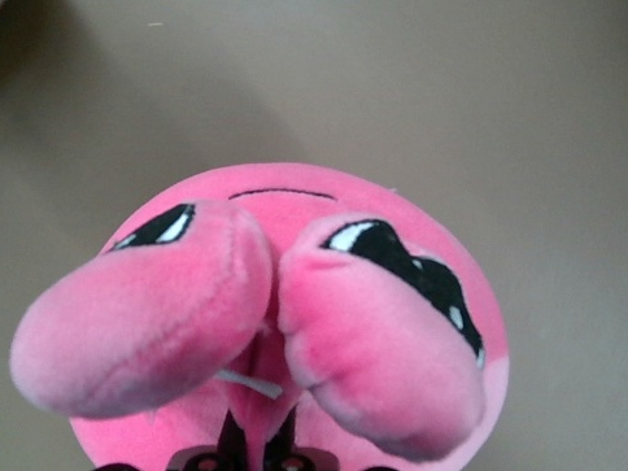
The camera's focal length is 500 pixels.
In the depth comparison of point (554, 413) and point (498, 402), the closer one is point (498, 402).
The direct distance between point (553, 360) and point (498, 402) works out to 24.6 cm.
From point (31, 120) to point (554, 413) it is 50.0 cm.
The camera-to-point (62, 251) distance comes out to 41.8 cm.
